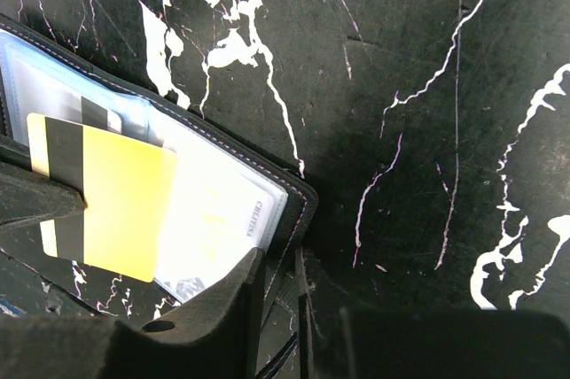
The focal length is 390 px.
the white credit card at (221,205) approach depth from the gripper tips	1.7 cm
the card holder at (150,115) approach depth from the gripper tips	4.0 cm
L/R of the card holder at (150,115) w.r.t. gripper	left
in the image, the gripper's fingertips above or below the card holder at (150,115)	below
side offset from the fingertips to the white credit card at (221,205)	2.2 cm to the left
